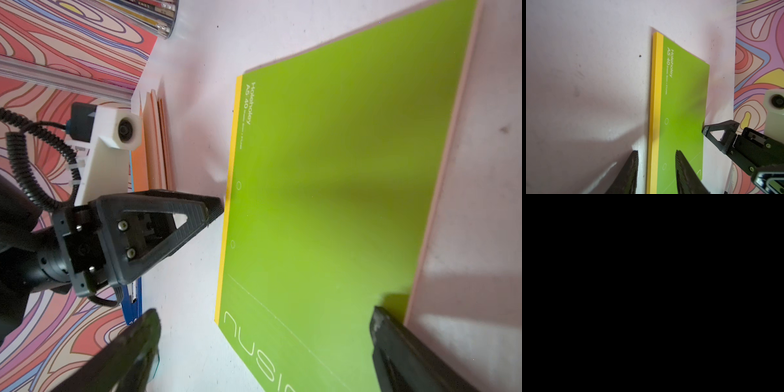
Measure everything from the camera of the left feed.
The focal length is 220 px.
To reach the notebook at (x=337, y=186), the hand has to go right.
Ignoring sideways offset, the notebook at (x=337, y=186) is ahead of the fingertips along the gripper's axis by 0.045 m.
As shown by the wrist cam, the gripper reaches the notebook at (x=337, y=186) in aim by moving up.
